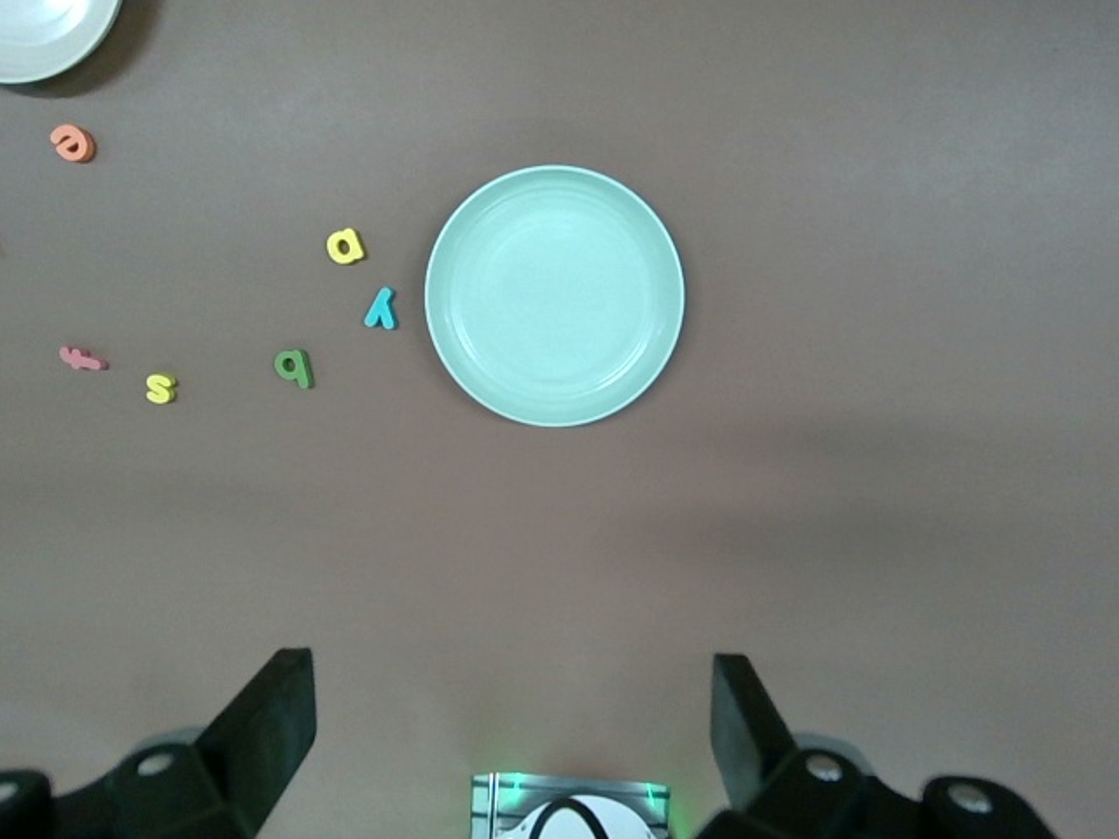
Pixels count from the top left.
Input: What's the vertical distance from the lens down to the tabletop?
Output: around 54.9 centimeters
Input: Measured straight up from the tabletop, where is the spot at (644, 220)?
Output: around 1.7 centimeters
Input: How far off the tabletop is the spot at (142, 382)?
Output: around 0.0 centimeters
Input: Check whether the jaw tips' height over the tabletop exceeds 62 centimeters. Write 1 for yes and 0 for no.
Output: 0
